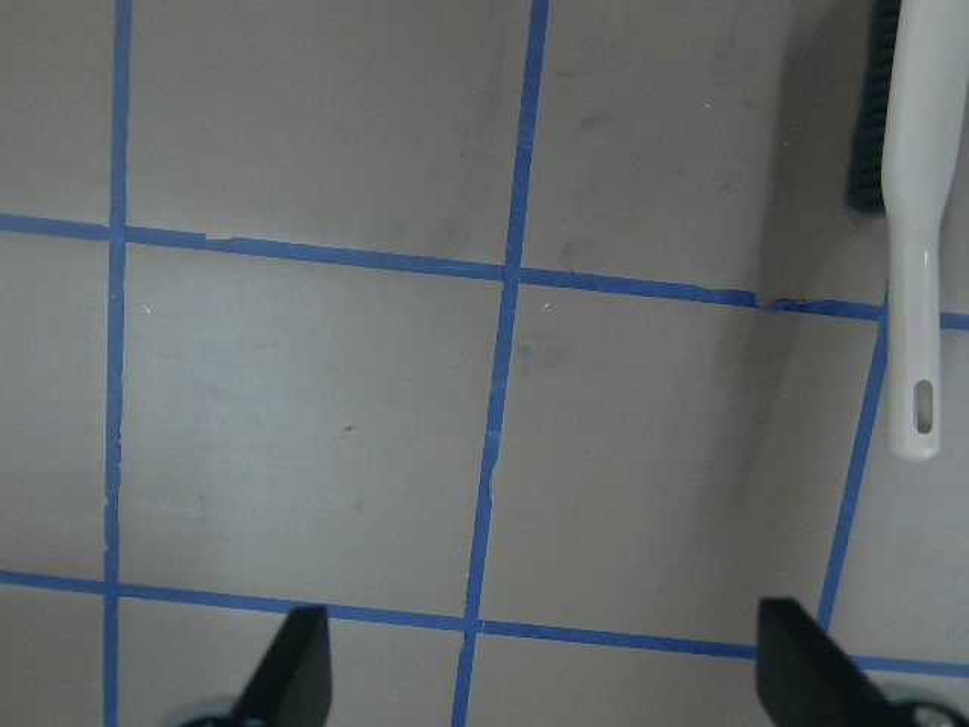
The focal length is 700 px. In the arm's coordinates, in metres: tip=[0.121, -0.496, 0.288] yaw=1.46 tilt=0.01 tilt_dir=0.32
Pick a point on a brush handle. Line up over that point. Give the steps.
Brush handle: pixel (930, 67)
Where the gripper would land: (508, 404)
Gap right in the picture ≈ 0.218 m
Gap up in the picture ≈ 0.182 m
Picture right, in the arm's axes = (cos(yaw), sin(yaw)) = (cos(1.46), sin(1.46)) = (0.111, 0.994)
Picture up, in the arm's axes = (-sin(yaw), cos(yaw)) = (-0.994, 0.111)
Move = gap right × picture right + gap up × picture up = 0.218 × (0.111, 0.994) + 0.182 × (-0.994, 0.111) = (-0.157, 0.237) m
Goal = tip + move = (0.121, -0.496) + (-0.157, 0.237) = (-0.036, -0.259) m
Distance to move = √((-0.157)² + 0.237²) = 0.284 m
Lined up before the move (within 0.02 m)? 0.284 ≥ 0.02, so no
